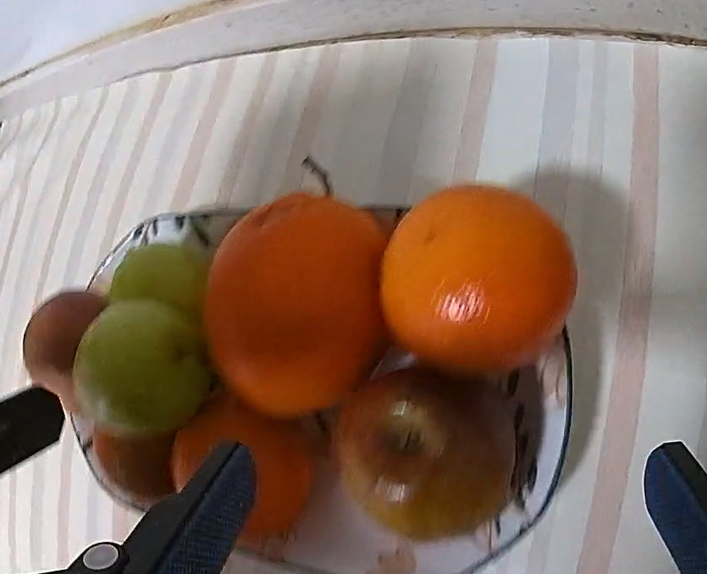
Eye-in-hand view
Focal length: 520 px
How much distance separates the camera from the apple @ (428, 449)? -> 15.3 cm.
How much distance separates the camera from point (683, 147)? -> 19.9 cm.
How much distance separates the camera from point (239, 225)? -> 19.2 cm.
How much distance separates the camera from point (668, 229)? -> 19.5 cm.
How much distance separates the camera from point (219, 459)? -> 10.5 cm.
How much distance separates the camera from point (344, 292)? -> 17.2 cm.
